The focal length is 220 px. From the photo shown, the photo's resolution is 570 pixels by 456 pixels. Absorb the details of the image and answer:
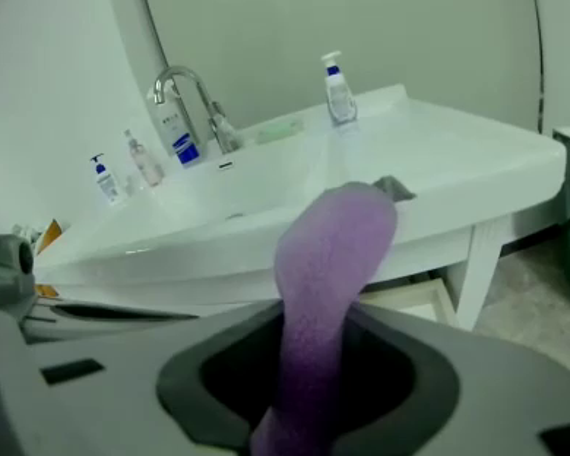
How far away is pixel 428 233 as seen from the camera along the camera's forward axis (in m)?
0.157

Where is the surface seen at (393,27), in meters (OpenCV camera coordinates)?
(0.344, -0.653, 0.485)

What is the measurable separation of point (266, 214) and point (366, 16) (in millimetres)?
771

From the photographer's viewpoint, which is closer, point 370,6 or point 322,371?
point 322,371

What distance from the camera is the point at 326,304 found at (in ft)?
0.310

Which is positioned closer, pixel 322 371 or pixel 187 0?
pixel 322 371

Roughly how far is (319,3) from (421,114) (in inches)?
21.91

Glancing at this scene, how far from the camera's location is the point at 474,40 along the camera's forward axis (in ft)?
1.431

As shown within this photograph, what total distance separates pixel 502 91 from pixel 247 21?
1021mm

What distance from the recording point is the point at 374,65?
57.8 cm

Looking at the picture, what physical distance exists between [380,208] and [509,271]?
111.0 cm

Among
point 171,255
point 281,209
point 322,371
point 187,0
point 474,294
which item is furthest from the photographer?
point 187,0

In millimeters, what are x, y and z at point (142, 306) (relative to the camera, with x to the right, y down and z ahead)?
(-260, 148, 376)

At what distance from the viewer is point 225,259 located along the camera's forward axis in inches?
8.05

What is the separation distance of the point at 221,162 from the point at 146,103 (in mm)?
371

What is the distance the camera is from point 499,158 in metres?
0.126

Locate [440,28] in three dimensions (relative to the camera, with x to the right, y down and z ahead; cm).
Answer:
(51.8, -66.7, 44.7)

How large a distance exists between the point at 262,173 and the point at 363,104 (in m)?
0.314

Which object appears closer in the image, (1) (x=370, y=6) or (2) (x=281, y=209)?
(2) (x=281, y=209)

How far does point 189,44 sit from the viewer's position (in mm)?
607

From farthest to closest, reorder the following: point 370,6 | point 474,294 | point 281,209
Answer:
point 370,6, point 474,294, point 281,209

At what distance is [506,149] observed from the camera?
0.131m

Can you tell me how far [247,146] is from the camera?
0.556m
